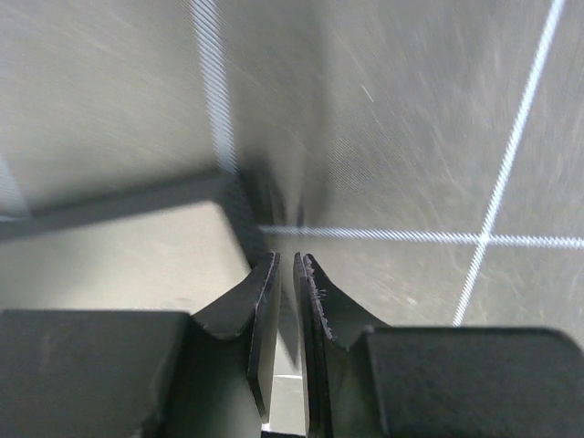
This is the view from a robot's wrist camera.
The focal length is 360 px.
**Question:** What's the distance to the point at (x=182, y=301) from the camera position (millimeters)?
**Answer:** 155

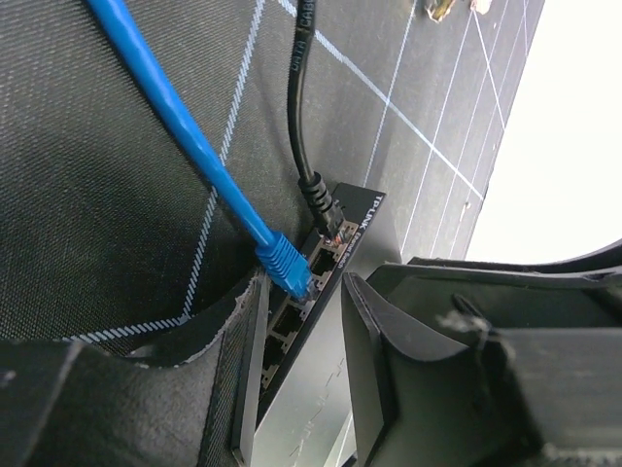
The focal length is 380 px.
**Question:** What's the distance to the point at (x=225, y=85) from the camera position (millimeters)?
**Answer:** 113

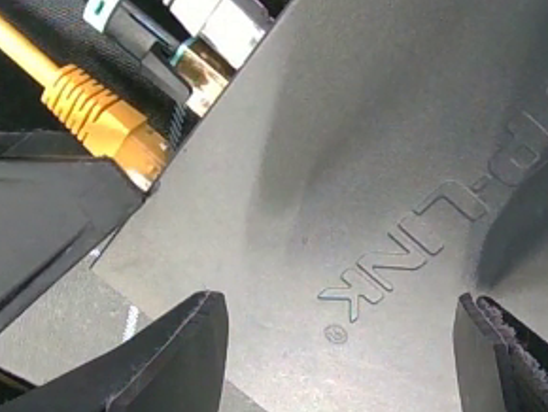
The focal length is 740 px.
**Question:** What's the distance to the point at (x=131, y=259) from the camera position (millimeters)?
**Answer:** 181

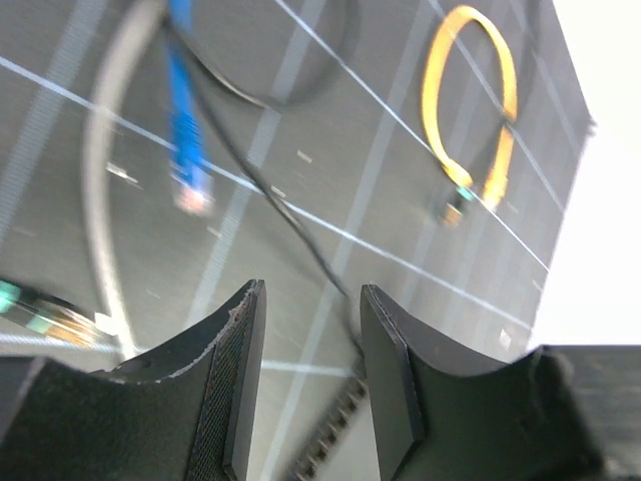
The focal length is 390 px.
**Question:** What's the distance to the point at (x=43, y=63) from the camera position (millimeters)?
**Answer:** 160

